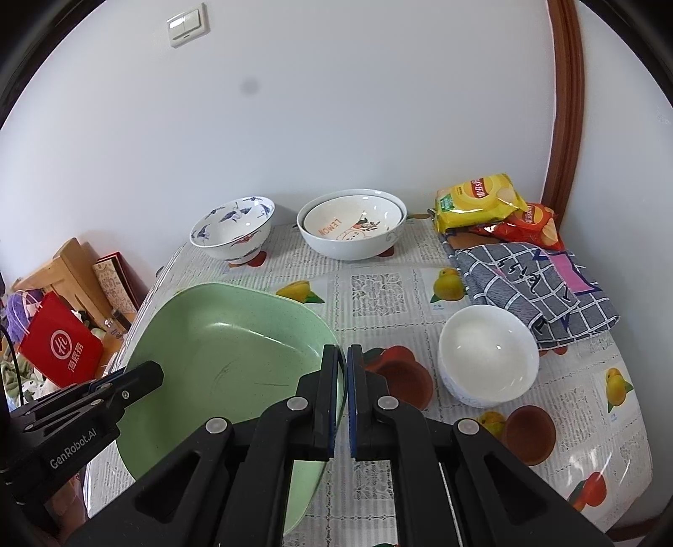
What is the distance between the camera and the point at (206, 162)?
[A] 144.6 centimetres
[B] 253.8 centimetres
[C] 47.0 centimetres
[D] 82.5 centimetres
C
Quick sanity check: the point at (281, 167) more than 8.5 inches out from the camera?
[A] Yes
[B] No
A
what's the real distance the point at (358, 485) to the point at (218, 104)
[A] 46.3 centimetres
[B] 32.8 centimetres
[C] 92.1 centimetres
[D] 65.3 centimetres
D
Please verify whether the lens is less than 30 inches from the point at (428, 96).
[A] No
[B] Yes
B
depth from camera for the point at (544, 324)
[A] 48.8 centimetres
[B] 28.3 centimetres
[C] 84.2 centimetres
B
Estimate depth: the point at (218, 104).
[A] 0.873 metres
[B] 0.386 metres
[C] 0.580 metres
B
